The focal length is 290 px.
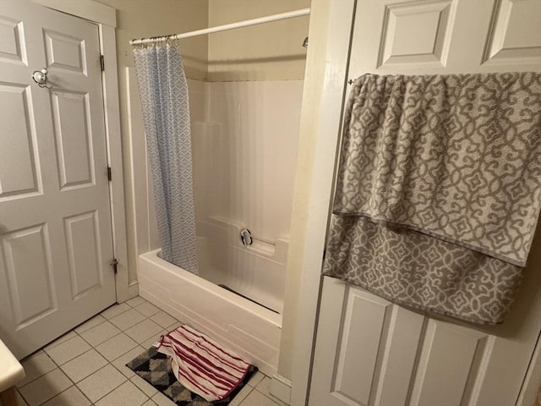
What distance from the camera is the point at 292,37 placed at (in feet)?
6.80

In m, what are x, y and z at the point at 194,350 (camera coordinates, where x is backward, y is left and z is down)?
(-1.80, 0.47, 0.93)

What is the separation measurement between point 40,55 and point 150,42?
0.59 m

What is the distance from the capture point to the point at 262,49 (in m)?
2.23

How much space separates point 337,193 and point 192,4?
2.14m

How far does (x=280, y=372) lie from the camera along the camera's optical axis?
1.55 meters

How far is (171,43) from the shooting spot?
177cm

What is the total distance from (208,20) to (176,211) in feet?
5.59

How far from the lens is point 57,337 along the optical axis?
1.86 meters

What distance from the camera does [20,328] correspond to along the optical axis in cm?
166

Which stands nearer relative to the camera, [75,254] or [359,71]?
[359,71]

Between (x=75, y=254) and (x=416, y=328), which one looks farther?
(x=75, y=254)

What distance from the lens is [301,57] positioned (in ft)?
6.77

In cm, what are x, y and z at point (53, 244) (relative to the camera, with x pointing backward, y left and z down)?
(-174, 132, 25)

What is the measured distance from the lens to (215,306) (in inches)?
71.2

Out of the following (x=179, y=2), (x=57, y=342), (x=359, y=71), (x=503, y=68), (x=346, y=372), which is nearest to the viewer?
(x=503, y=68)

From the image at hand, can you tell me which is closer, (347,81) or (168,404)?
(347,81)

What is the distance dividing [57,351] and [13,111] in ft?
4.66

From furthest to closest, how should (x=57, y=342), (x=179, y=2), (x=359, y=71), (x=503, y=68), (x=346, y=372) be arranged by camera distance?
(x=179, y=2) → (x=57, y=342) → (x=346, y=372) → (x=359, y=71) → (x=503, y=68)

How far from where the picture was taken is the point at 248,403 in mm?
1521

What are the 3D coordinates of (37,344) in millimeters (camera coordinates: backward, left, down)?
(-1753, 1426, 867)

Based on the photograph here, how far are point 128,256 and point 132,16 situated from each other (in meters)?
1.70

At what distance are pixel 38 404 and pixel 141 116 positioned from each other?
1763mm
